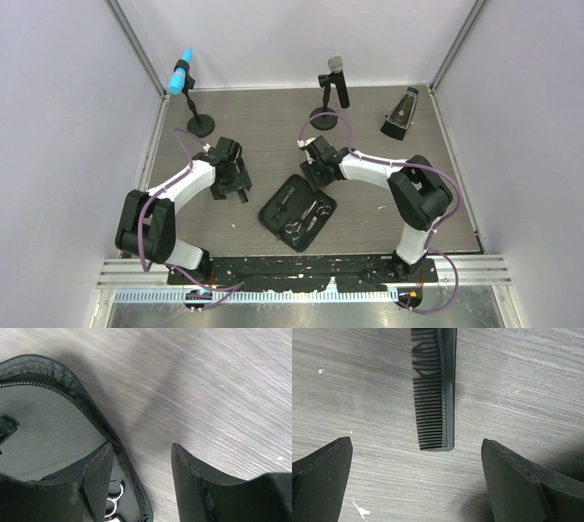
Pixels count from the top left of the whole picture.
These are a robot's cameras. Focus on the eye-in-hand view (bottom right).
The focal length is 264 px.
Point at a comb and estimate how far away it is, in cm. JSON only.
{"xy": [435, 356], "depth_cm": 15.2}
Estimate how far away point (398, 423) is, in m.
0.175
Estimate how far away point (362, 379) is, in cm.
15.5
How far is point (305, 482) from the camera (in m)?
0.090
